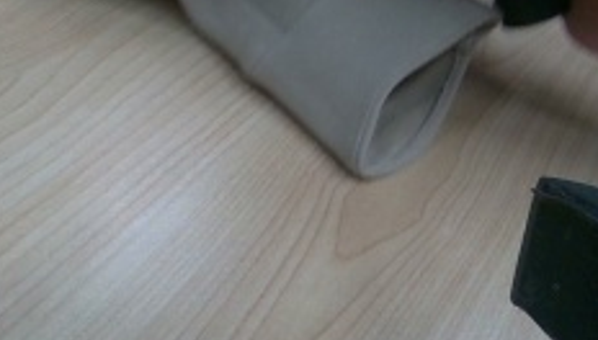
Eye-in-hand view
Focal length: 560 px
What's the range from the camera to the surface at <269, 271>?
158 mm
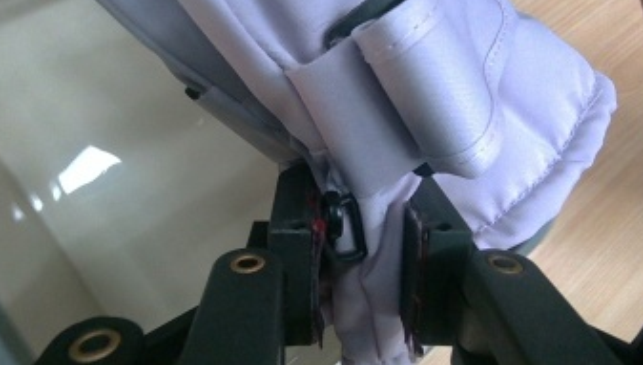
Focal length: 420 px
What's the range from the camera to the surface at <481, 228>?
101 mm
